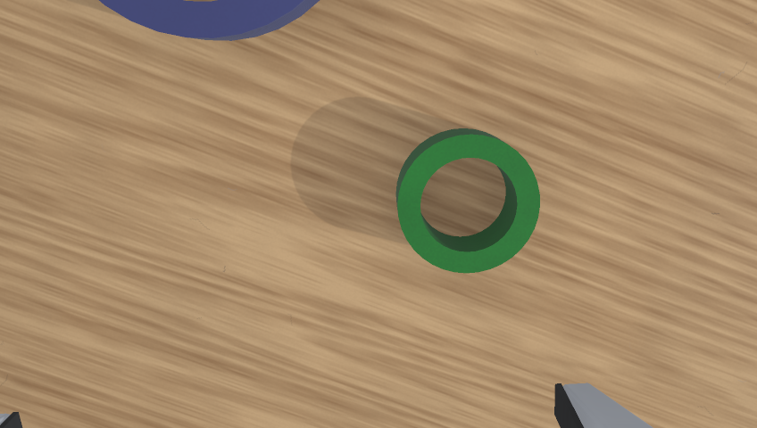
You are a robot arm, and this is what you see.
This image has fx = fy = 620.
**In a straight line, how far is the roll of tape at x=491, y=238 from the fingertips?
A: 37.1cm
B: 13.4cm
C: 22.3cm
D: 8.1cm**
B

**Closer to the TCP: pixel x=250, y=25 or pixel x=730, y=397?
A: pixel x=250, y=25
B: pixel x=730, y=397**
A

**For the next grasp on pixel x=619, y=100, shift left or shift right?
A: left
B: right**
B

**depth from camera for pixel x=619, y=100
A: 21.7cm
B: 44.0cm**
A

